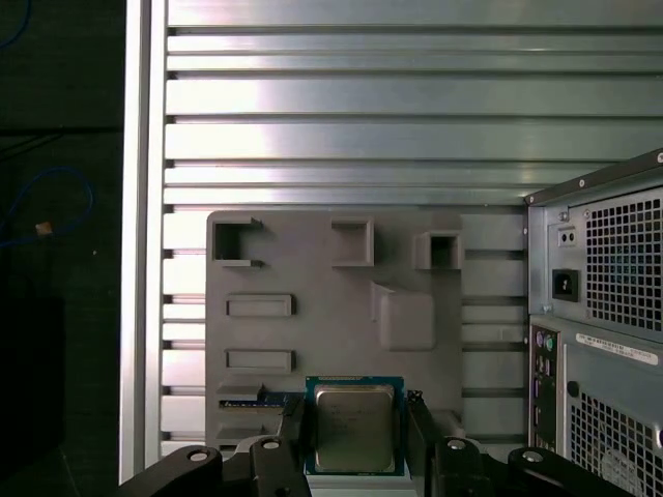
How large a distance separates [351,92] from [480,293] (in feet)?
0.686

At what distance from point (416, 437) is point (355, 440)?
3.3cm

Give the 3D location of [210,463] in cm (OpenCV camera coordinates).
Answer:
(-3.0, 5.2, 10.0)

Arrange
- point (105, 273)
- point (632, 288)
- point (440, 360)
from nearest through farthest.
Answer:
point (632, 288), point (440, 360), point (105, 273)

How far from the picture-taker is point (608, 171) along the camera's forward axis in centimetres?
24.3

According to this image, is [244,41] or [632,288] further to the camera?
[244,41]

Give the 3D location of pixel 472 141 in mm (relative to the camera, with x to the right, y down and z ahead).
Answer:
(124, -98, 358)

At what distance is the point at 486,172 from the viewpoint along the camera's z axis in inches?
14.07

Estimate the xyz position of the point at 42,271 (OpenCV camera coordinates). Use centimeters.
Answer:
(-86.5, 5.5, 121.3)

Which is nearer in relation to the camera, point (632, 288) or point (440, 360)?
point (632, 288)

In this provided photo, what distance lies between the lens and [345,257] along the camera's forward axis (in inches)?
13.75

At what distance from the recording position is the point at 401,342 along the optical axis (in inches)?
8.23

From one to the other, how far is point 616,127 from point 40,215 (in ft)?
4.657

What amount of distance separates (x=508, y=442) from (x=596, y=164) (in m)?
0.255

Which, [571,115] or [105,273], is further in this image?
[105,273]

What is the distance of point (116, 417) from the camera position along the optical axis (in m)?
1.193

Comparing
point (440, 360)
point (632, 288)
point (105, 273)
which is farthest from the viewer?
point (105, 273)

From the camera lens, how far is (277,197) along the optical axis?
1.180 feet

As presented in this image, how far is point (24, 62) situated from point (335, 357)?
147.3cm

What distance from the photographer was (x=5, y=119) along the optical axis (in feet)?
4.056

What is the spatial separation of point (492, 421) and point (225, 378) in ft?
0.763

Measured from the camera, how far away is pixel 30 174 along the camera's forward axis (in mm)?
1225

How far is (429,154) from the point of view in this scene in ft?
1.176
